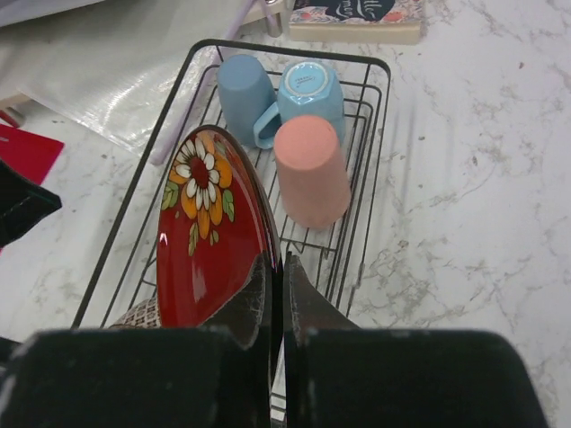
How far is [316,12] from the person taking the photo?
547 mm

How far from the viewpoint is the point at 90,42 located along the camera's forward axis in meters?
0.54

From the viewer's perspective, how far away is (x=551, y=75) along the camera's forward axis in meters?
0.49

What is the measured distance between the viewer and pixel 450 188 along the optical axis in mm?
453

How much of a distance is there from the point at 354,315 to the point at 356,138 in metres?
0.24

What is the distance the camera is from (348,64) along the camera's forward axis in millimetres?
540

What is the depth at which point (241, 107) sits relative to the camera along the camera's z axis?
0.41m

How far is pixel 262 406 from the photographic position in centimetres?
6.6

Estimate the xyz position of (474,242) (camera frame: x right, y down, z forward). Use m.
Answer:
(0.230, 0.034, 0.426)

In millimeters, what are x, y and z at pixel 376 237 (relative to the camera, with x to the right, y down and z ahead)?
(114, 30, 443)

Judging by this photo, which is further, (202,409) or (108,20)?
(108,20)

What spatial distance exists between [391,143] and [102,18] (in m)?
0.49

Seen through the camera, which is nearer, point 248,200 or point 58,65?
point 248,200

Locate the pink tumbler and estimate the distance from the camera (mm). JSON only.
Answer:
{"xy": [310, 173], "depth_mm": 322}

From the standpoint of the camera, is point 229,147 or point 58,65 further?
point 58,65

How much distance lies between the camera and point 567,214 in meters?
0.42

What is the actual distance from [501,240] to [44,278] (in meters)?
0.60

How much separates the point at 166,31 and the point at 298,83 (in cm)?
27.8
